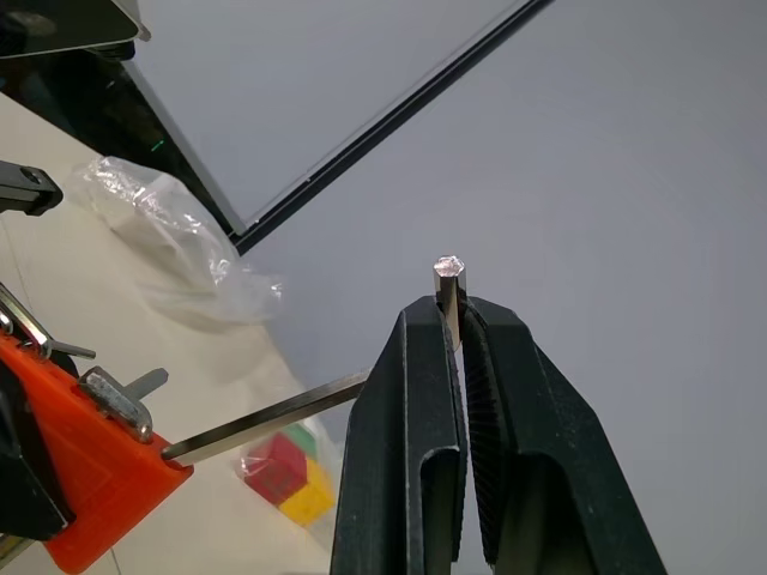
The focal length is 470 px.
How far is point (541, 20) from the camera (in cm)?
79.4
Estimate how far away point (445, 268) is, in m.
0.10
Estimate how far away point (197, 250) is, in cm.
48.0
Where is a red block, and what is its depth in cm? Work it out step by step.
Location: (276, 464)
Edges: (254, 490), (298, 447)
Span in the image = √((298 - 254)² + (490 - 447)²) = 62 px
Physical span ≈ 4.9 cm
Depth = focal length × physical span / span in the image = 470 × 4.9 / 62 = 37.1 cm
